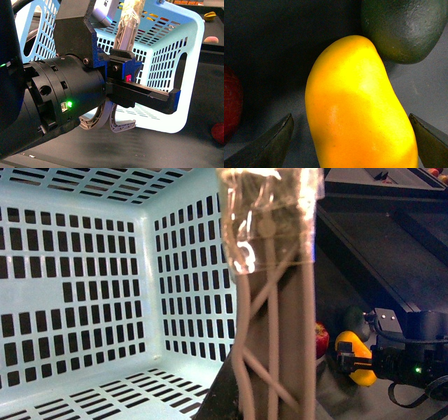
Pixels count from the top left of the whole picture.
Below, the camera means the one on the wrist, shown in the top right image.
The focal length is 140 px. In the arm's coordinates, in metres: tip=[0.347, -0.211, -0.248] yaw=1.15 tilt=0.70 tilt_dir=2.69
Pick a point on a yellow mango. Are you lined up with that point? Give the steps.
Yellow mango: at (357, 112)
Going straight down, the gripper lands at: (347, 117)
Gap right in the image ≈ 0.002 m
Gap up in the image ≈ 0.004 m
Image right, in the arm's axes = (cos(yaw), sin(yaw)) = (cos(1.15), sin(1.15)) = (0.408, 0.913)
Image up, in the arm's axes = (-sin(yaw), cos(yaw)) = (-0.913, 0.408)
Move = gap right × image right + gap up × image up = 0.002 × (0.408, 0.913) + 0.004 × (-0.913, 0.408) = (-0.003, 0.003) m
Target = tip + move = (0.347, -0.211) + (-0.003, 0.003) = (0.344, -0.208) m
Length of the move = √((-0.003)² + 0.003²) = 0.004 m
Lined up (within 0.02 m)? 0.004 < 0.02, so yes
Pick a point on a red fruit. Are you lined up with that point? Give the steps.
Red fruit: at (231, 101)
Going straight down, the gripper lands at: (347, 117)
Gap right in the image ≈ -0.075 m
Gap up in the image ≈ 0.008 m
Image right, in the arm's axes = (cos(yaw), sin(yaw)) = (cos(1.15), sin(1.15)) = (0.408, 0.913)
Image up, in the arm's axes = (-sin(yaw), cos(yaw)) = (-0.913, 0.408)
Move = gap right × image right + gap up × image up = -0.075 × (0.408, 0.913) + 0.008 × (-0.913, 0.408) = (-0.038, -0.065) m
Target = tip + move = (0.347, -0.211) + (-0.038, -0.065) = (0.309, -0.276) m
Length of the move = √((-0.038)² + (-0.065)²) = 0.075 m
Lined up (within 0.02 m)? 0.075 ≥ 0.02, so no
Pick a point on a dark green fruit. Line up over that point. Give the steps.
Dark green fruit: at (402, 28)
Going straight down, the gripper lands at: (347, 117)
Gap right in the image ≈ 0.029 m
Gap up in the image ≈ 0.052 m
Image right, in the arm's axes = (cos(yaw), sin(yaw)) = (cos(1.15), sin(1.15)) = (0.408, 0.913)
Image up, in the arm's axes = (-sin(yaw), cos(yaw)) = (-0.913, 0.408)
Move = gap right × image right + gap up × image up = 0.029 × (0.408, 0.913) + 0.052 × (-0.913, 0.408) = (-0.036, 0.048) m
Target = tip + move = (0.347, -0.211) + (-0.036, 0.048) = (0.311, -0.163) m
Length of the move = √((-0.036)² + 0.048²) = 0.060 m
Already lined up (within 0.02 m)? 0.060 ≥ 0.02, so no
